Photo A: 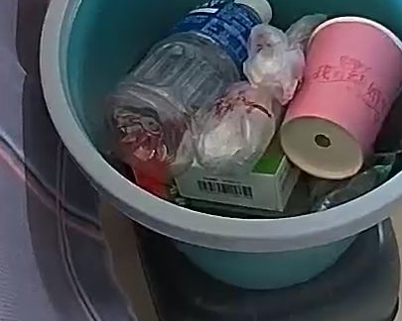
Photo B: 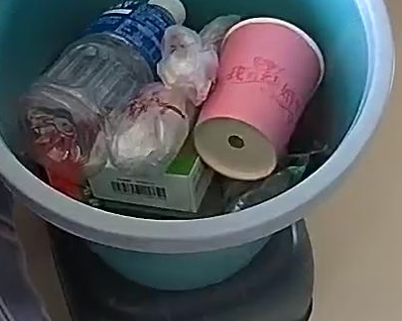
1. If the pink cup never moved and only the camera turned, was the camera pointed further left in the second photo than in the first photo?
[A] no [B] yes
A
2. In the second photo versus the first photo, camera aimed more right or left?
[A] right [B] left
A
